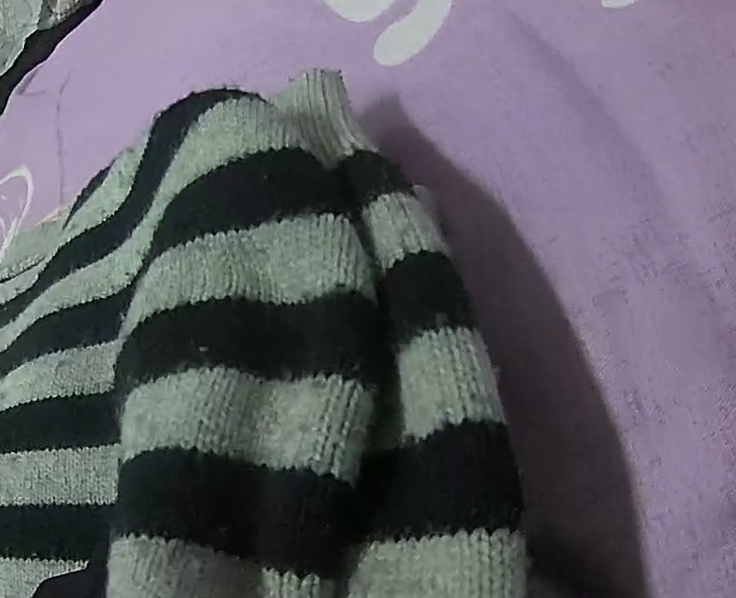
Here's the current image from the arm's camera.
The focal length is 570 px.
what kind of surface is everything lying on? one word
Bedsheet
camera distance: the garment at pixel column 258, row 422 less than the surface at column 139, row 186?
yes
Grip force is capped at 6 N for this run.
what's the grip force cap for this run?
6 N
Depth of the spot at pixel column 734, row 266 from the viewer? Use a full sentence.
The scene depth at the spot at pixel column 734, row 266 is 8.6 centimeters.
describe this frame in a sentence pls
A grey and black striped knitted garment with a ribbed edge lies on purple fabric with pale printed shapes.
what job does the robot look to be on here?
Handling or folding laundry
